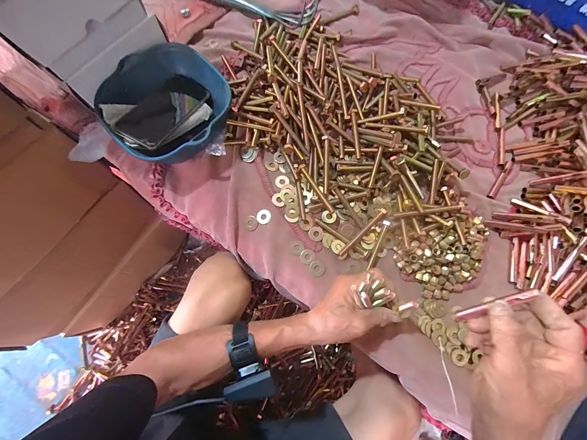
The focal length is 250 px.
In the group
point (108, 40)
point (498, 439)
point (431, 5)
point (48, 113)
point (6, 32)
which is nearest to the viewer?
point (498, 439)

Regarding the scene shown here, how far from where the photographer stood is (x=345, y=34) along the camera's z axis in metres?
0.534

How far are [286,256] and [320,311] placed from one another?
0.110 metres

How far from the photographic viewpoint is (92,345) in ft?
2.472

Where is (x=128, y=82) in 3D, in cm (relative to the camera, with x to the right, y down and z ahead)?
(-27.1, -22.6, 41.8)

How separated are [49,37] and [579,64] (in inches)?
35.01

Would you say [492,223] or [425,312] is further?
[492,223]

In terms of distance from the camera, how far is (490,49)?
53.8 cm

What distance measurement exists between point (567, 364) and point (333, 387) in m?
0.534

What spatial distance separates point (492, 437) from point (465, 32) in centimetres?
69.2

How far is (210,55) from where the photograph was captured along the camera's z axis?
0.532 m

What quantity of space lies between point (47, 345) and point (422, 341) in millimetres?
1046

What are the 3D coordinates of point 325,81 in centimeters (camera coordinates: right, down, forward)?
(6.4, -27.1, 49.7)

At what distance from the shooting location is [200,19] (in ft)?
1.759

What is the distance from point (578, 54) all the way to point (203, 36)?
778mm

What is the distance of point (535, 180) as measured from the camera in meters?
0.472

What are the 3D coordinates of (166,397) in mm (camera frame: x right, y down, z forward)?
(-160, 224, 320)

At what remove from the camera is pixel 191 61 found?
1.398 feet

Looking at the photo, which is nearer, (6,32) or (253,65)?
(6,32)

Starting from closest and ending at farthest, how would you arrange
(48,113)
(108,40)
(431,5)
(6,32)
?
(6,32), (108,40), (48,113), (431,5)

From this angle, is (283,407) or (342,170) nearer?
(342,170)

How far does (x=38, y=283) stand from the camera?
1.530ft

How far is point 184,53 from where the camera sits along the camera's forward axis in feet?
1.366
